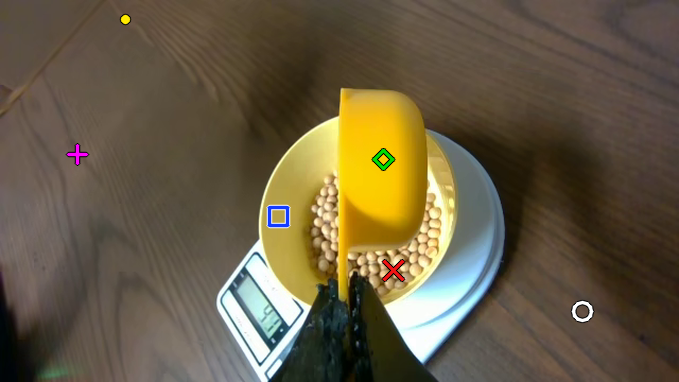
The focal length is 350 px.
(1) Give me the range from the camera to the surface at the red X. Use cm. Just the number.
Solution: 20.6
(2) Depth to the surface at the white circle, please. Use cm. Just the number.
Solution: 20.1
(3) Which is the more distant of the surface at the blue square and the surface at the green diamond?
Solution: surface at the blue square
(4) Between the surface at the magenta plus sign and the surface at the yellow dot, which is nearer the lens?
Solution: surface at the magenta plus sign
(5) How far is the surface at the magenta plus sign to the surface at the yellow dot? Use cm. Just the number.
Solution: 27.6
